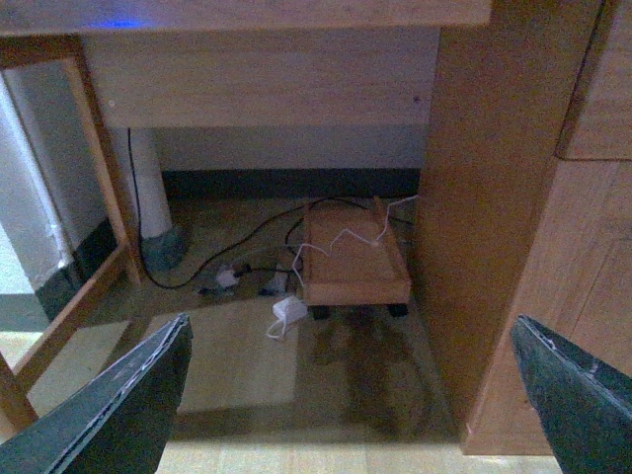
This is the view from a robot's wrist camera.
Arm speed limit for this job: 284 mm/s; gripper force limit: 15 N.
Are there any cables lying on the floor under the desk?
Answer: Yes, there are.
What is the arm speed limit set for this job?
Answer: 284 mm/s
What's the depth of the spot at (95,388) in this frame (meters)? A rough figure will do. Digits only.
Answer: 0.07
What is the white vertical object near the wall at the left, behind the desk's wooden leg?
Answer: A pipe
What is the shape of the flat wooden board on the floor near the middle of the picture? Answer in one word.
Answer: Rectangular
